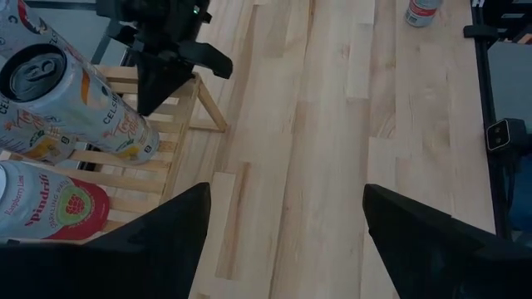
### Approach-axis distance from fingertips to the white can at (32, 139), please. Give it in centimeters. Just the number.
19.2

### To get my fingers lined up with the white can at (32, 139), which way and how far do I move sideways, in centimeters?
27.9 to the left

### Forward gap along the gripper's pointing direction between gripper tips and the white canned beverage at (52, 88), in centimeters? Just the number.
11.1

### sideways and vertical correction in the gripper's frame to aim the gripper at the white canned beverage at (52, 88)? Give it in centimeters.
17.5 to the left, 3.2 up

